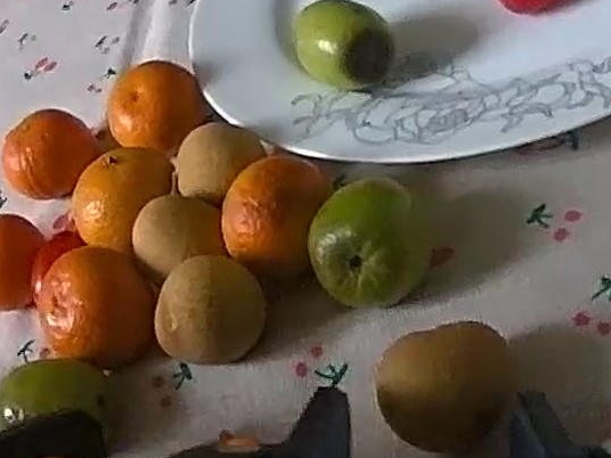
1. On the horizontal interval spanning the centers of the green fruit located at <369, 232> and the brown fruit located at <211, 305>, which end, left or right, is the green fruit located at <369, 232> at?
Right
2. Drawing a vertical line through the brown fruit located at <211, 305>, how many of the green fruit located at <369, 232> and the brown fruit located at <211, 305> lie strictly to its left in the picture: one or none?
None
3. Using the usual image convention with the origin at the top-left corner, which has a smaller row index: the green fruit located at <369, 232> or the brown fruit located at <211, 305>?
The green fruit
